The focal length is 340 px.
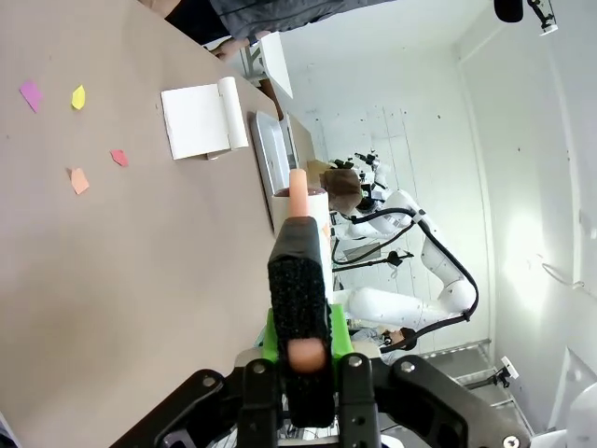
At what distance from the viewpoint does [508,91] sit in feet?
8.203

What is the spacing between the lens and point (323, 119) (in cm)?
396.0

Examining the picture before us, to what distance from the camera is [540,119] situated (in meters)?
2.122

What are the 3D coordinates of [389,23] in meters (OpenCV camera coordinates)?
(0.863, -2.239, 2.890)

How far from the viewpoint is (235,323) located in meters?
0.561

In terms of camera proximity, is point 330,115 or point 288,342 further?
point 330,115

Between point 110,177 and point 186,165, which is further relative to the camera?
point 186,165

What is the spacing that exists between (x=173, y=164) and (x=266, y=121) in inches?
25.01

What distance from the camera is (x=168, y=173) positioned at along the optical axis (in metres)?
0.423

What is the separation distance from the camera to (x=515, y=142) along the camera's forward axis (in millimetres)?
2643

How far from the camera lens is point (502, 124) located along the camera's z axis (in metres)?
2.798

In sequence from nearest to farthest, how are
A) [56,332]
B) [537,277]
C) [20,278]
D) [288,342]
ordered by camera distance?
[288,342] → [20,278] → [56,332] → [537,277]

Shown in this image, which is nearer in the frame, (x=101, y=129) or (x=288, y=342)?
(x=288, y=342)

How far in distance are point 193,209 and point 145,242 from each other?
139 mm

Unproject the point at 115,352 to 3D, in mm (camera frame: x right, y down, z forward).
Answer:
(-178, 103, 270)

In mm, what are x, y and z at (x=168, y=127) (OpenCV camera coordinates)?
(-192, -161, 429)

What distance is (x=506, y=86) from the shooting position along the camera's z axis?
2504mm

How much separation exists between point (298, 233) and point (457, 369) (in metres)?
4.485

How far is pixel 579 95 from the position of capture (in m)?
1.551

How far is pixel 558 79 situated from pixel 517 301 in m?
2.268

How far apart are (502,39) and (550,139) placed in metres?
1.078

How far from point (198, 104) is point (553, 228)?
2.825 metres

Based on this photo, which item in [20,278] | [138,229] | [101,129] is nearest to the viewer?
[20,278]
